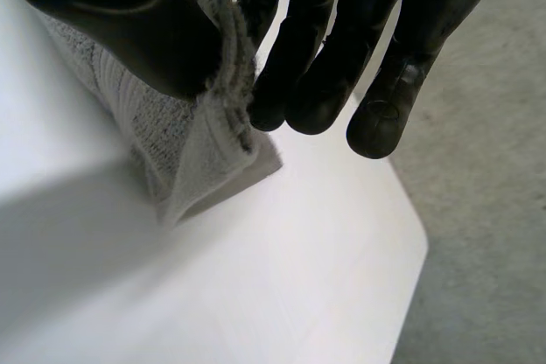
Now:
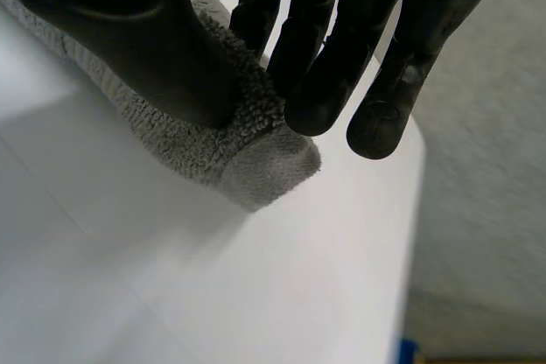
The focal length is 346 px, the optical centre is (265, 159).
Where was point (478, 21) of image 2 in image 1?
[477, 157]
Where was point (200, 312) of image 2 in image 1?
[256, 358]
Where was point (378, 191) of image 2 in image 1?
[379, 287]
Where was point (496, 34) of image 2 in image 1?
[492, 170]
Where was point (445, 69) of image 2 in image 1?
[451, 189]
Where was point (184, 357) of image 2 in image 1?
out of view
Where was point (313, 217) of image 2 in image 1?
[327, 305]
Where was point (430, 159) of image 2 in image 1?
[435, 258]
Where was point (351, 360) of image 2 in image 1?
out of view
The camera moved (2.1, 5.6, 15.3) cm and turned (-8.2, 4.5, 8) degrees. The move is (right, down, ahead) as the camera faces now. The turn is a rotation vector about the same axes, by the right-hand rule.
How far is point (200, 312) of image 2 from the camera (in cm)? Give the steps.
Same point in image 1: (256, 358)
Lens distortion: small
Without the rotation = (256, 358) rotated by (8.2, -4.5, -8) degrees = (253, 298)
Disparity in x = 253 − 200 = 53 px
Pixels from centre = 253 − 265 = -12 px
Depth = (focal length × move right − pixels from centre × move ahead) ÷ disparity = (346 × 2.1 − (-12) × 15.3) ÷ 53 = (726.6 − (-183.6)) ÷ 53 = 910.2 ÷ 53 = 17.2 cm
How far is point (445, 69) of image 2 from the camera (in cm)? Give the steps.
Same point in image 1: (451, 189)
Lens distortion: small
Without the rotation = (451, 189) rotated by (8.2, -4.5, -8) degrees = (417, 116)
Disparity in y = 116 − 69 = 47 px
Pixels from centre = 116 − 159 = -43 px
Depth = (focal length × move down − pixels from centre × move ahead) ÷ disparity = (346 × 5.6 − (-43) × 15.3) ÷ 47 = (1937.6 − (-657.9)) ÷ 47 = 2595.5 ÷ 47 = 55.2 cm
